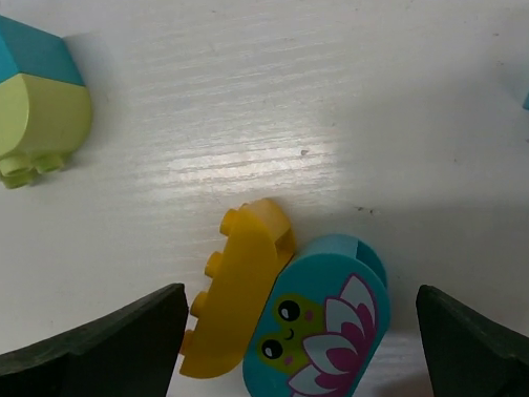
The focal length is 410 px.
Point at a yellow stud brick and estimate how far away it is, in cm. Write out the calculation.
Location: (237, 290)
Opposite edges: (208, 378), (271, 200)
Apparent span = √((271 - 208)² + (378 - 200)²) = 189 px
Real span ≈ 6.7 cm
Distance from the camera = focal length · real span / apparent span = 410 · 6.7 / 189 = 14.5 cm
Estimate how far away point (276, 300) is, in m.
0.13
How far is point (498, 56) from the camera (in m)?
0.14
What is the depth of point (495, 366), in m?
0.08
